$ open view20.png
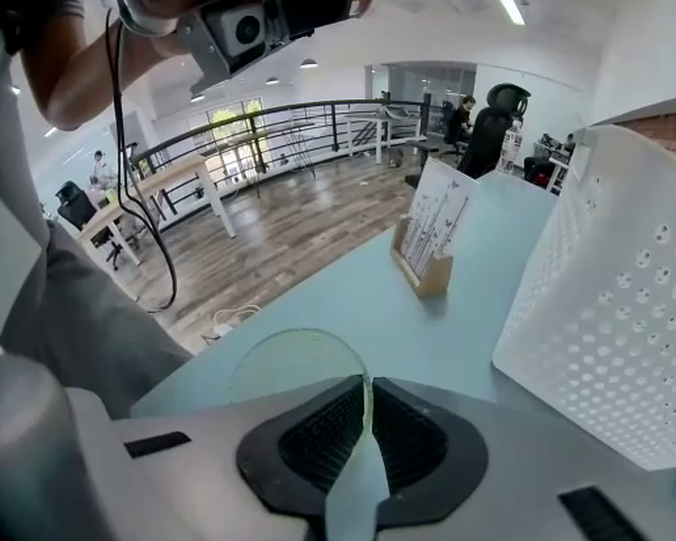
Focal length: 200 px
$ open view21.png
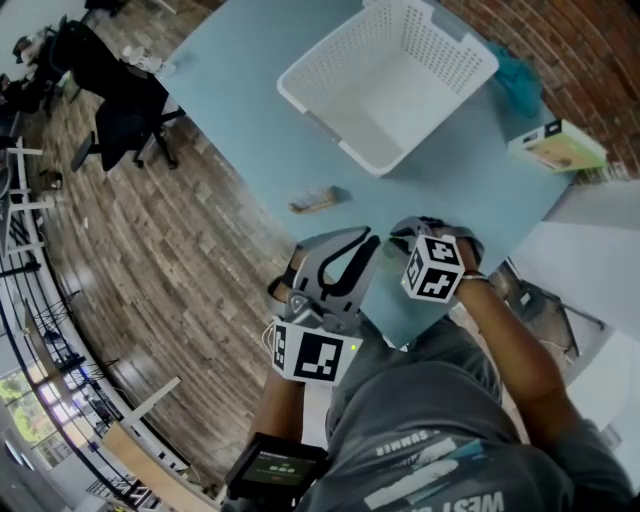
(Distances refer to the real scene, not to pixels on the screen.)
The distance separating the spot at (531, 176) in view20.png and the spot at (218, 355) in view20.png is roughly four hundred twelve centimetres.
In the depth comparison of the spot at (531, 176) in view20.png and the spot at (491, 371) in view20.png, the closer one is the spot at (491, 371) in view20.png.
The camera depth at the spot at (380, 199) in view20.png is two hundred six centimetres.
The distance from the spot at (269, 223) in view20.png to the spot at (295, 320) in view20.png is one hundred eighty-nine centimetres.
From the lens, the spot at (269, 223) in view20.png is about one hundred ninety-four centimetres away.
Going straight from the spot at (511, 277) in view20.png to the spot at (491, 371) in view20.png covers seventeen centimetres.
